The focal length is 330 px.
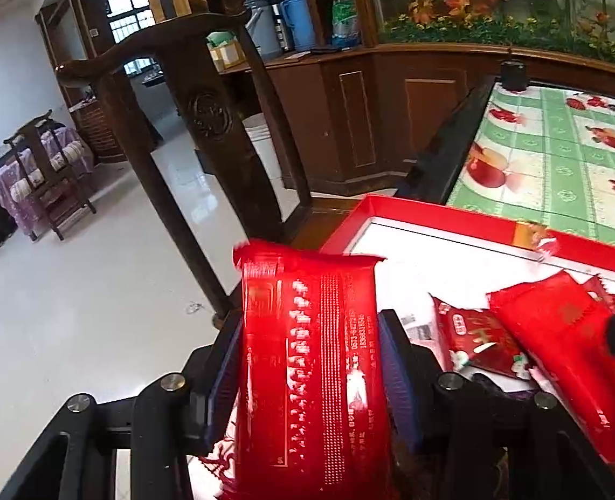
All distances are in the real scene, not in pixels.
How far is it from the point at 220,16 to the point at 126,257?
1602mm

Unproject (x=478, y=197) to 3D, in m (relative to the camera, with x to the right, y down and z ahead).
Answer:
(0.169, -0.050, 0.295)

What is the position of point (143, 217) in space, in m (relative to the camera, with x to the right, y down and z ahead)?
(-1.123, -0.214, 2.078)

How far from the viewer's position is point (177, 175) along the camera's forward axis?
253.9 cm

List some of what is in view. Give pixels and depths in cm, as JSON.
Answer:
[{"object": "red box", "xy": [592, 251], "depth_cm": 17.4}, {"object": "red snack packet", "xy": [314, 391], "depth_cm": 9.7}]

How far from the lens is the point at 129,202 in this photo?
7.692 feet

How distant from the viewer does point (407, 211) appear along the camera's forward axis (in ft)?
0.841

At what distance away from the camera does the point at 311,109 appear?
145.5 cm

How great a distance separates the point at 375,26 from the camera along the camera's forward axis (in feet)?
3.976

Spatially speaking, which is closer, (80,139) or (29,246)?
(29,246)

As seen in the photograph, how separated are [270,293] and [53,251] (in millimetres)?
2820

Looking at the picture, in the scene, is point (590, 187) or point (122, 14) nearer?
point (590, 187)

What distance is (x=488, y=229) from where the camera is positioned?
0.221 metres

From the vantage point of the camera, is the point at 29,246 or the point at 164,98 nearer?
the point at 29,246

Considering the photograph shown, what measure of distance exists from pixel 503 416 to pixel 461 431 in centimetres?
1.6

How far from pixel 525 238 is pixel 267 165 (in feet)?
5.965

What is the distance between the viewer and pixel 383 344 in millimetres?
103

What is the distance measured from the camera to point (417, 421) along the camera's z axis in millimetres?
68
